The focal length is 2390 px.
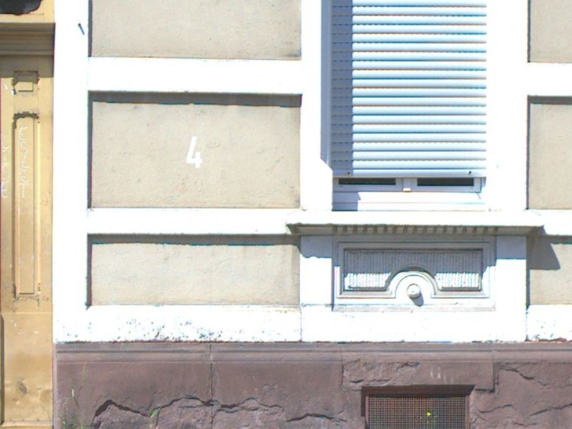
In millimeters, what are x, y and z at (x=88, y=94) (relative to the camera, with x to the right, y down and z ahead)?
(-1278, -771, 15413)

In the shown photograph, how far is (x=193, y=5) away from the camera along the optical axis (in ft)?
50.8

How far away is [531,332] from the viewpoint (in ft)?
51.6

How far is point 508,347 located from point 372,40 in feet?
7.23

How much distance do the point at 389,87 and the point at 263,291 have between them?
1.60 m

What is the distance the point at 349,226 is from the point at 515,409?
1618mm

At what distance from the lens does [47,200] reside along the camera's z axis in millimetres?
15595

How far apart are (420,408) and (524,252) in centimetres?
124

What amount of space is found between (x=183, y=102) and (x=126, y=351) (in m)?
1.64

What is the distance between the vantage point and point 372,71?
1586cm

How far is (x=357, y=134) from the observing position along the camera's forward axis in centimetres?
1585

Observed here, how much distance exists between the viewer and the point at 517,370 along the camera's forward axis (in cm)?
1560

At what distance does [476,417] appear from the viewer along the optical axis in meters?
15.6

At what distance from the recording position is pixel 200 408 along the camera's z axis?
15325mm

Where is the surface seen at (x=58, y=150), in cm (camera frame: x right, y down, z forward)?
(-149, -42, 1564)

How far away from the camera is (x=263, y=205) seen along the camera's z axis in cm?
1555

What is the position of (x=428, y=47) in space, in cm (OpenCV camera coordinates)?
(95, -111, 1593)

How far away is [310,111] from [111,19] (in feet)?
4.66
